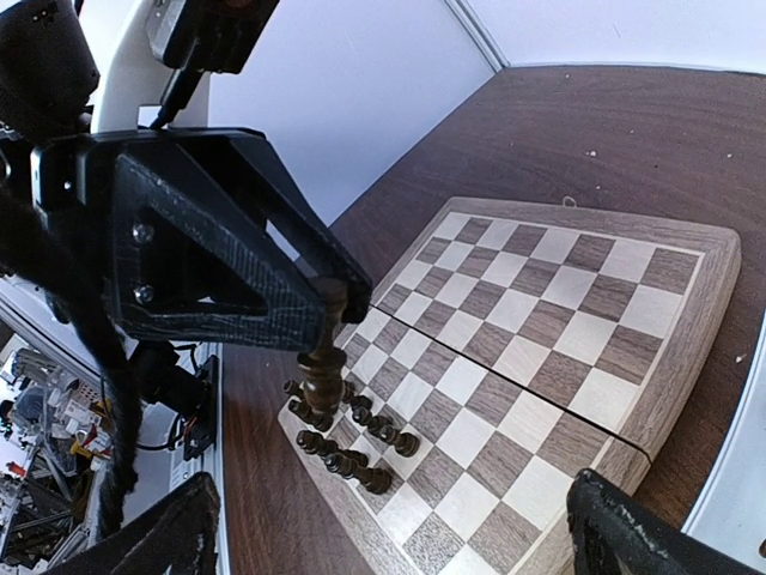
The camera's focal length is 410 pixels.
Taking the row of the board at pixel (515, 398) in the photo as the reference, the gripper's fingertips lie below it.
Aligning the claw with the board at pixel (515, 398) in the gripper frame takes 72 millimeters right and 64 millimeters down.
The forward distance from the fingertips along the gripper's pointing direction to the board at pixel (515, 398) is 116 millimeters.
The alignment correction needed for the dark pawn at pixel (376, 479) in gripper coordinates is 10 millimeters left and 120 millimeters down.
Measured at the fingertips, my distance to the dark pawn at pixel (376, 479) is 160 millimeters.
